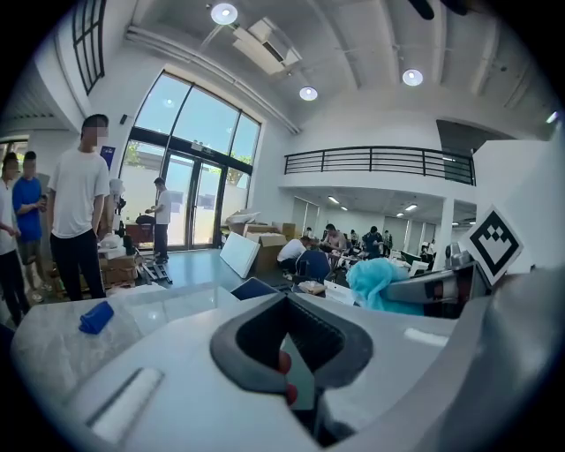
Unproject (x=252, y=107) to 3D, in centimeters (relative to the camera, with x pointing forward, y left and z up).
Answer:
(323.0, 100.0, 377.6)

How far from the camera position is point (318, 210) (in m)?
8.106

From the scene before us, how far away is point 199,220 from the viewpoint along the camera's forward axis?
3.123 metres

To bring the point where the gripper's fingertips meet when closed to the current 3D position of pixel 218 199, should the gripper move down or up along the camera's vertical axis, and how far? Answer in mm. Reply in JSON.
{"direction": "up", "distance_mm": 874}

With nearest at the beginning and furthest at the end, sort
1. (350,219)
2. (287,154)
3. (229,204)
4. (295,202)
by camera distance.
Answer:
(229,204) → (287,154) → (295,202) → (350,219)

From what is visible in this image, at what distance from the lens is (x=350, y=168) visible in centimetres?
348.1

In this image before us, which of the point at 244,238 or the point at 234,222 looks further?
the point at 234,222

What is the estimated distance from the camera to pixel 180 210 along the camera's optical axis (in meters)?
2.708

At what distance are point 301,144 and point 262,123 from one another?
157.0cm

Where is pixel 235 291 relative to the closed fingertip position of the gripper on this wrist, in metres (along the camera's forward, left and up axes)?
(0.668, 0.327, -0.351)

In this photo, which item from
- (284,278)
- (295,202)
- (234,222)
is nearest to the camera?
(284,278)

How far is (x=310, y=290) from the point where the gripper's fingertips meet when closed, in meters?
1.344

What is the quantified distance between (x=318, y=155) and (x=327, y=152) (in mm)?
316

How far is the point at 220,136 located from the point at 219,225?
2.516m

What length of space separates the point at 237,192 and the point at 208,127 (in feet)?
6.598

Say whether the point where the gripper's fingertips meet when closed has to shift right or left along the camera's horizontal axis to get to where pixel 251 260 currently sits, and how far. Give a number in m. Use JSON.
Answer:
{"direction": "left", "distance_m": 0.617}

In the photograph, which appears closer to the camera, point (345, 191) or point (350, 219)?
point (345, 191)

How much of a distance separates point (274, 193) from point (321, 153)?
7.083ft

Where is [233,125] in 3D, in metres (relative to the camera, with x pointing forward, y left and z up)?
(3.230, 1.530, 3.056)

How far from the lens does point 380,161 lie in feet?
9.790

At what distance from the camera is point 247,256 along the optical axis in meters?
2.371

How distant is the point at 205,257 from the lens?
2826 mm

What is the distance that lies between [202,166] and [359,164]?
422.8 cm

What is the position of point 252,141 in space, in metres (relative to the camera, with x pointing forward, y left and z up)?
(3.894, 1.097, 2.889)

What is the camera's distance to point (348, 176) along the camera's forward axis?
3.395 meters

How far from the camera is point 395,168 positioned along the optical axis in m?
2.776
